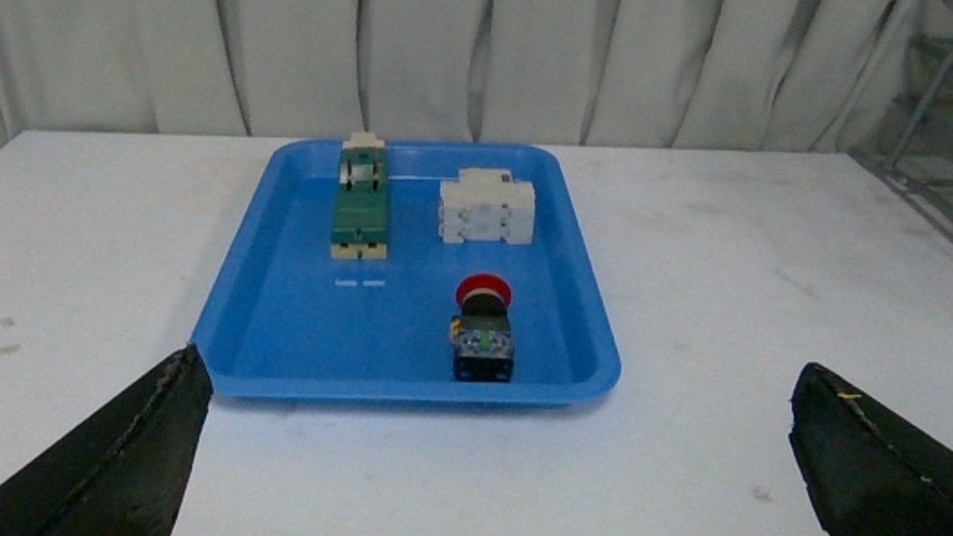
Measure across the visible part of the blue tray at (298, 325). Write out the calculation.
True span ≈ 26.1 cm
Edges: (221, 267), (592, 276)
Span in the image = sqrt((592 - 221)^2 + (276 - 267)^2) = 371 px
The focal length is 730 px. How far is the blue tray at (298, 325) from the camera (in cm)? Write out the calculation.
Depth = focal length * true span / span in the image = 730 * 26.1 / 371 = 51.4 cm
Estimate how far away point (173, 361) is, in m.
0.09
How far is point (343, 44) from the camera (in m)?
0.69
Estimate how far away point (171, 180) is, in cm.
67.8
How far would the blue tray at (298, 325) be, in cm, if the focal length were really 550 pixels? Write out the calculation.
Depth = focal length * true span / span in the image = 550 * 26.1 / 371 = 38.7 cm
